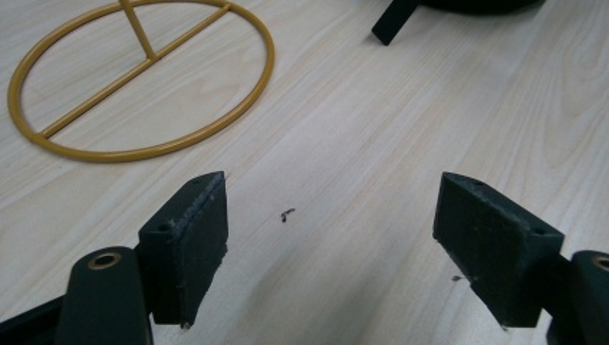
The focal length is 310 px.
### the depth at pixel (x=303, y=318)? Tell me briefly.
Estimated at 116 mm.

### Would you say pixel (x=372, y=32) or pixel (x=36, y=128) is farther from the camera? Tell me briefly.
That would be pixel (x=372, y=32).

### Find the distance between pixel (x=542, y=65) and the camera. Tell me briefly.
Roughly 197 mm.

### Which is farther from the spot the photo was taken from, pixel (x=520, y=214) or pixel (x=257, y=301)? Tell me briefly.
Pixel (x=257, y=301), I'd say.

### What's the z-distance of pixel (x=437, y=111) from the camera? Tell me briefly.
Depth: 175 mm.

